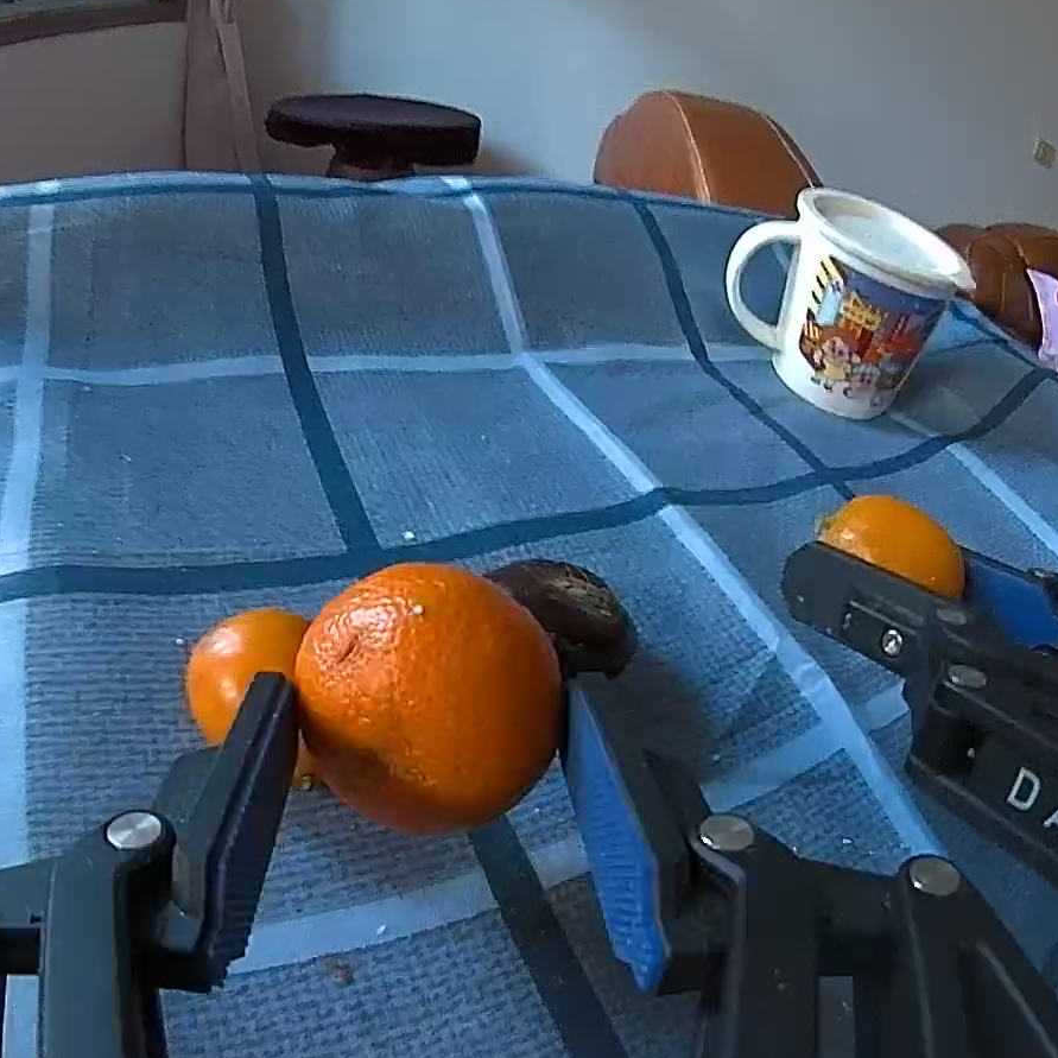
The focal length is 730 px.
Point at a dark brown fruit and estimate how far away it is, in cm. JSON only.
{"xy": [590, 629], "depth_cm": 16.9}
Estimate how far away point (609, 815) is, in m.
0.09
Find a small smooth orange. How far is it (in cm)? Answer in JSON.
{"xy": [253, 640], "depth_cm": 13.2}
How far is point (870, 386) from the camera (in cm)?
32.1
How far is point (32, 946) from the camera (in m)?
0.06
